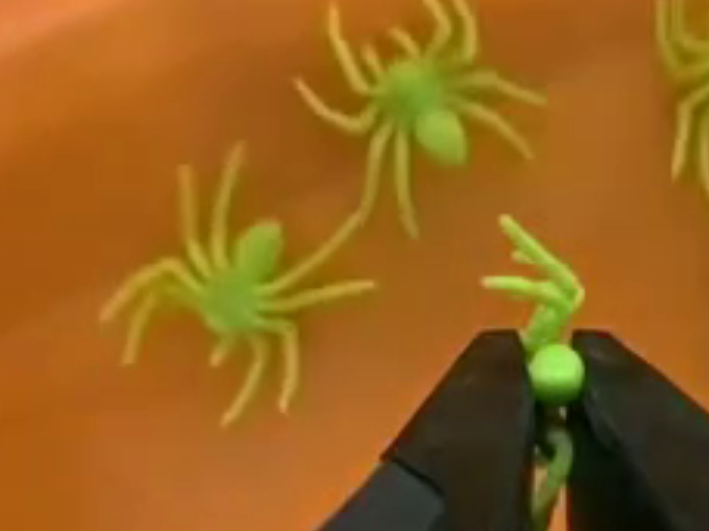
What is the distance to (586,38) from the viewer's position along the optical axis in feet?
0.442

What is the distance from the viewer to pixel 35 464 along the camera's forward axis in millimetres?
142

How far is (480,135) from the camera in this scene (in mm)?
136

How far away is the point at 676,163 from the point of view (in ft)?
0.448

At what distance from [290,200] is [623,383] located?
0.200ft

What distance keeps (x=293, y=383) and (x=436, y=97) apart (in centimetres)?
4.3

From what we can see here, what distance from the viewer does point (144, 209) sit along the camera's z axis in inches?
5.36

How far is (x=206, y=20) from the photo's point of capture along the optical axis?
132 millimetres

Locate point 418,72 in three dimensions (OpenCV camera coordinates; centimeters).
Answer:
(0.9, -2.6, 13.2)

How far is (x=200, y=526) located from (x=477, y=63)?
0.074 metres

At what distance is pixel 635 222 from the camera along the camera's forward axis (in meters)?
0.139

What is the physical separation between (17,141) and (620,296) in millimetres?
84

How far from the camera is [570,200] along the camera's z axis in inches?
5.47

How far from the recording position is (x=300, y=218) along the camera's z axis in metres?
0.137

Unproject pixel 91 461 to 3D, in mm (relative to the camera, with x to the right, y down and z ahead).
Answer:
(-35, 26, 142)

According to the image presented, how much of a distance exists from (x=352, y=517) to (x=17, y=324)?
0.278ft

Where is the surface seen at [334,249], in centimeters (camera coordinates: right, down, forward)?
(-0.2, -0.2, 13.6)

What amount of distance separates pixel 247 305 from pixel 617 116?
0.057 meters
